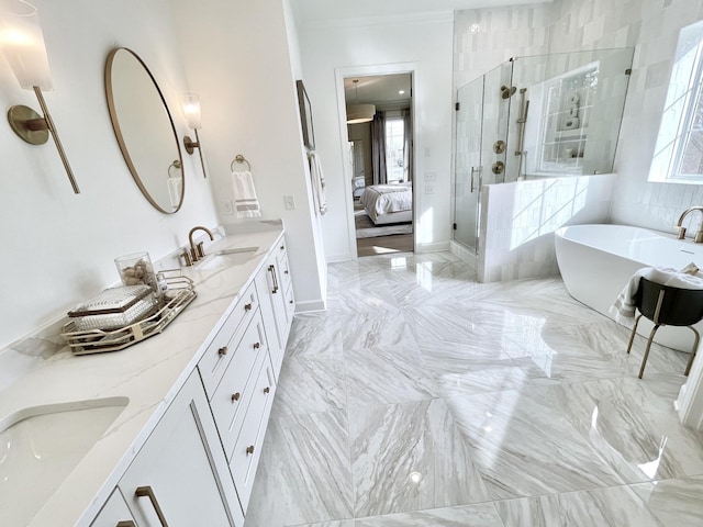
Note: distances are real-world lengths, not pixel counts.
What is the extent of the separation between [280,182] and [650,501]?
2769 mm

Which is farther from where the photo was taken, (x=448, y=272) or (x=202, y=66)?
(x=448, y=272)

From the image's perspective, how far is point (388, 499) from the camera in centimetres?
130

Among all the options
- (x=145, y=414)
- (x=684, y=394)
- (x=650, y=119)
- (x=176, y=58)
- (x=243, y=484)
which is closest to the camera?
(x=145, y=414)

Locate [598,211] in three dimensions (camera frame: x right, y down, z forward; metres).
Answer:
(2.61, -0.55, 3.16)

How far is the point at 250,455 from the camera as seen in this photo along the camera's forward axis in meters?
1.27

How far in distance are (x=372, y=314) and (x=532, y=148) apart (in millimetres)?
2919

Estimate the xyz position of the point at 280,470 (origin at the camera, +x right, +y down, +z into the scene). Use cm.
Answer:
(-34, 101, 145)

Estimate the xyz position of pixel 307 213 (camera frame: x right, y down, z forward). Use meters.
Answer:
(-0.39, -0.44, 2.62)

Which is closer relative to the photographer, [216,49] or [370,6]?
[216,49]

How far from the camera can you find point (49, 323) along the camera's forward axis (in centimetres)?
102

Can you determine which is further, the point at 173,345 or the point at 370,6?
the point at 370,6

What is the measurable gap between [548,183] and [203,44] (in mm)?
3300

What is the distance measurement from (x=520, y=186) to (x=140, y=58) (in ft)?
10.5

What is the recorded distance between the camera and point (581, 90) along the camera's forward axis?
325cm

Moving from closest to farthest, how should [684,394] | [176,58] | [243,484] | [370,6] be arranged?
[243,484] < [684,394] < [176,58] < [370,6]

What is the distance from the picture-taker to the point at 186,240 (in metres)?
2.02

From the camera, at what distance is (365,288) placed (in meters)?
3.40

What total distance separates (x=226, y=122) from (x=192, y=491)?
2.40 meters

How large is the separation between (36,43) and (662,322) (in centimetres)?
304

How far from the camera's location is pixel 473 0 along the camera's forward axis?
3.38 meters

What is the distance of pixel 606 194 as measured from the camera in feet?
10.2

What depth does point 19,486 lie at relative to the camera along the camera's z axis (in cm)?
62
